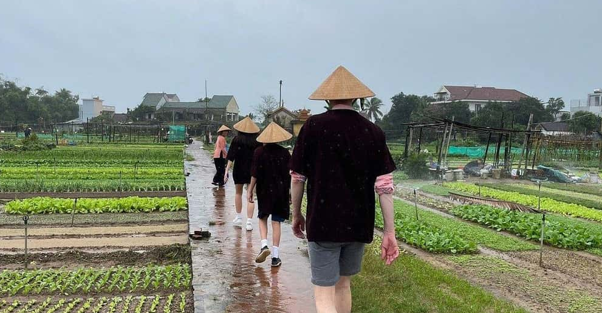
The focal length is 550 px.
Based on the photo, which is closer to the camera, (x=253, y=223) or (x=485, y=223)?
(x=253, y=223)

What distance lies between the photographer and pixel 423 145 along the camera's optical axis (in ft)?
150

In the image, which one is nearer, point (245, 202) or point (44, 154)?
point (245, 202)

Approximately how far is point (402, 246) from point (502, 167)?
17.8 m

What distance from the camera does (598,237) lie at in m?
8.95

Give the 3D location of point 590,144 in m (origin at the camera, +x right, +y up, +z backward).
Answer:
(16.14, 0.64, -30.88)

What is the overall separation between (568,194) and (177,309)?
51.3ft

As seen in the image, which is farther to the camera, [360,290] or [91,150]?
[91,150]

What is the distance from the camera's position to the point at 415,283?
19.2 ft

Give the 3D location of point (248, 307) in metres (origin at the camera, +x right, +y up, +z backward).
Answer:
(-0.48, -1.38, -5.01)

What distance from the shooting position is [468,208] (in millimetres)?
12205

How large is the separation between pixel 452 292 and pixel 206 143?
44365mm

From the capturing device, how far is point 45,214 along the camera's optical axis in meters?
11.5

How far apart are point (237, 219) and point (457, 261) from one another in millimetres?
3541

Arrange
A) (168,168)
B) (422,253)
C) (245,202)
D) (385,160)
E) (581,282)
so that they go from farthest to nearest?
1. (168,168)
2. (245,202)
3. (422,253)
4. (581,282)
5. (385,160)

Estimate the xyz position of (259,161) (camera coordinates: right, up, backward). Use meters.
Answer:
(-0.51, -0.07, -6.67)

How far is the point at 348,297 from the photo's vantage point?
12.4 feet

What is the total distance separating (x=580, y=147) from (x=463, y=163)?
6.29 meters

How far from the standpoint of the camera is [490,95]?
72.0 metres

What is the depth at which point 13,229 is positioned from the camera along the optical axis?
10.1m

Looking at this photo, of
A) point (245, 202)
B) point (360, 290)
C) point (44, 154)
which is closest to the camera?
point (360, 290)

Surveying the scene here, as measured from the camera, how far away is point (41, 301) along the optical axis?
18.4ft

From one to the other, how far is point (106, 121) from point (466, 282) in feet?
242
